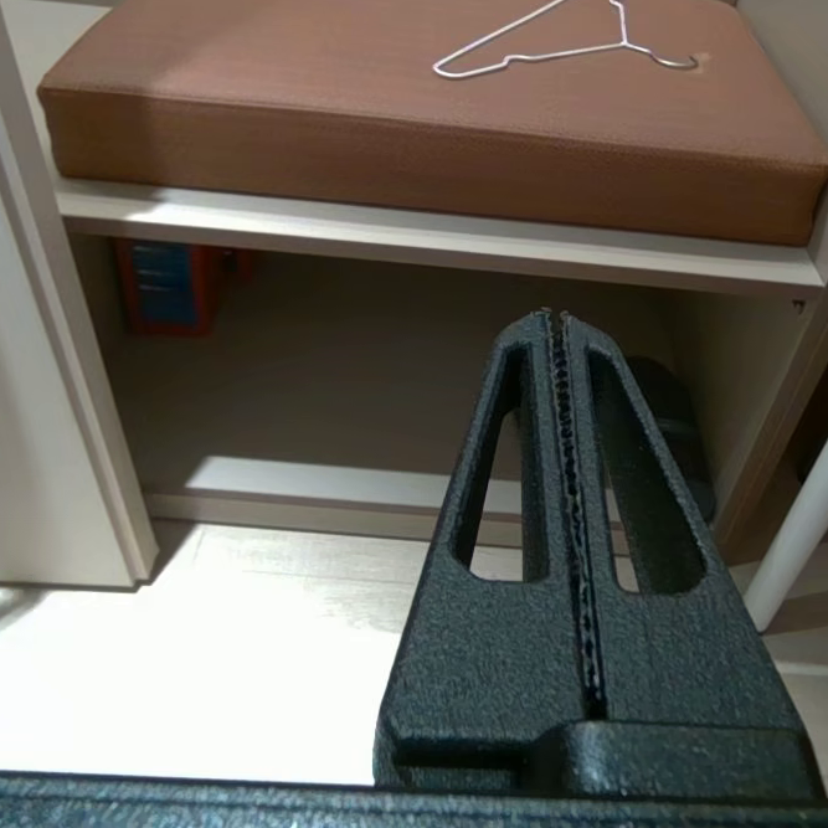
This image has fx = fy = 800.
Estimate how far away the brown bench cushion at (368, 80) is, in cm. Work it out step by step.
True size ≈ 65.4 cm
Edge pixels: (67, 52), (807, 122)
Apparent size = sqrt((807 - 67)^2 + (122 - 52)^2) = 743 px
Depth = focal length * true size / apparent size = 800 * 65.4 / 743 = 70.4 cm
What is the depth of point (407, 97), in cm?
68.0
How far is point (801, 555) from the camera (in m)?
0.781
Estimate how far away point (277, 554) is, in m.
0.925
